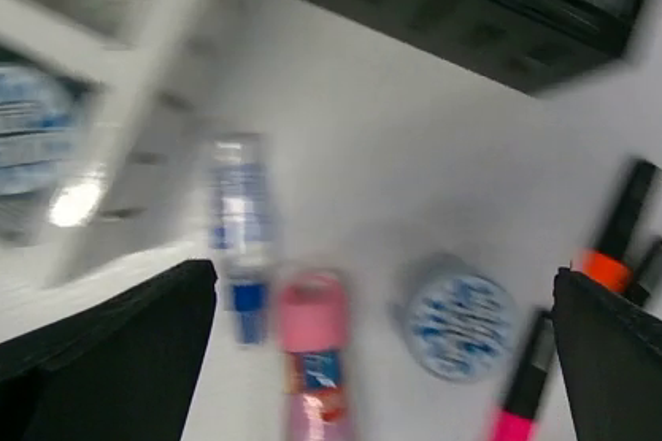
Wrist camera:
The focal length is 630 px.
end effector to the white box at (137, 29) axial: 136 millimeters.
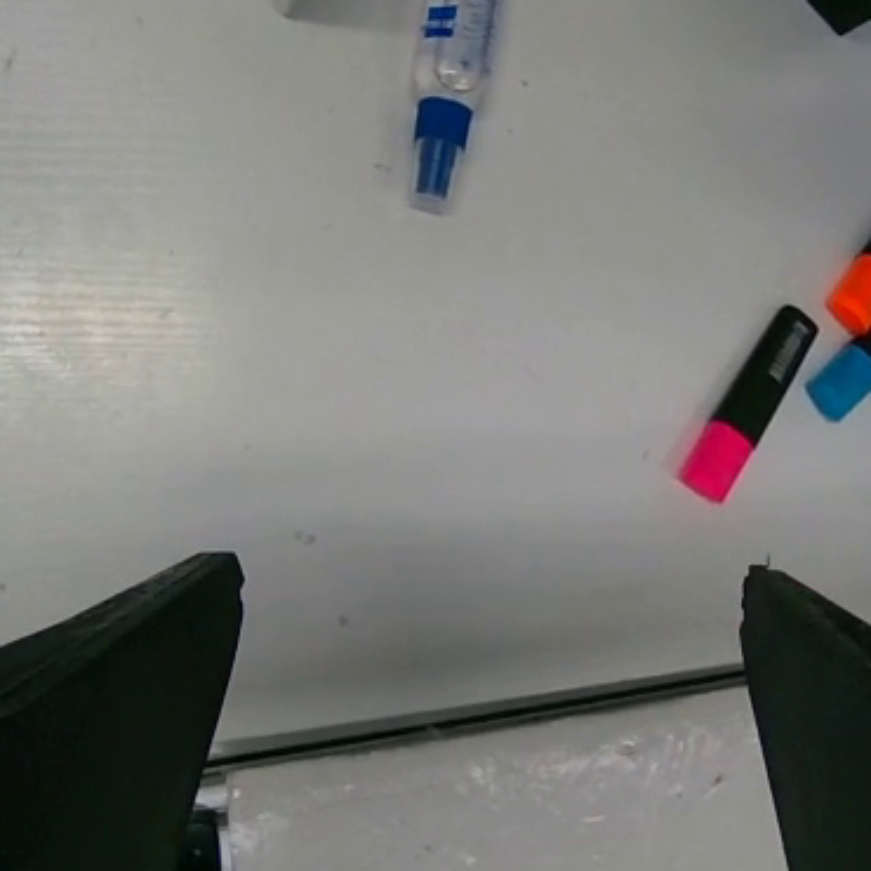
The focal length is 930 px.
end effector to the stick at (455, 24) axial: 293 millimeters.
